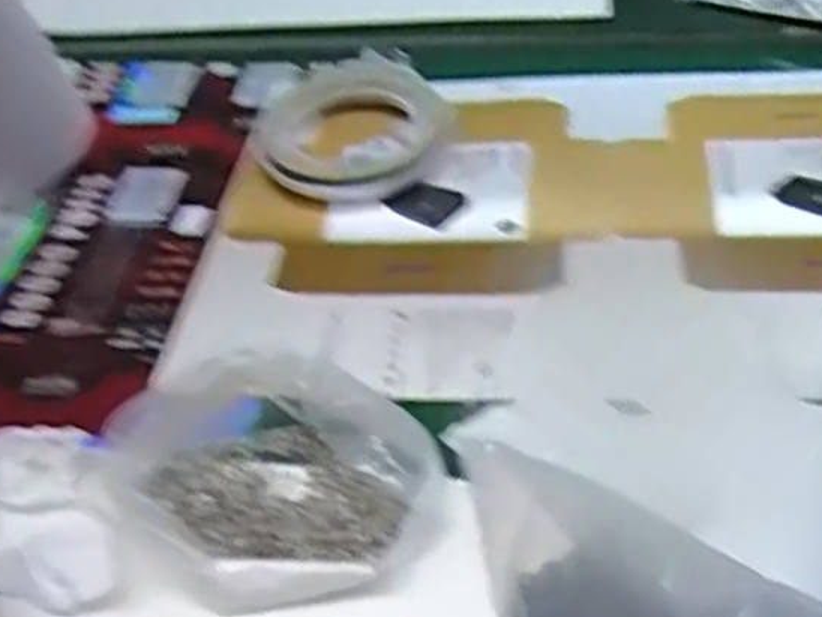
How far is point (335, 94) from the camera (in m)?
0.68
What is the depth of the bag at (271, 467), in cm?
47.6
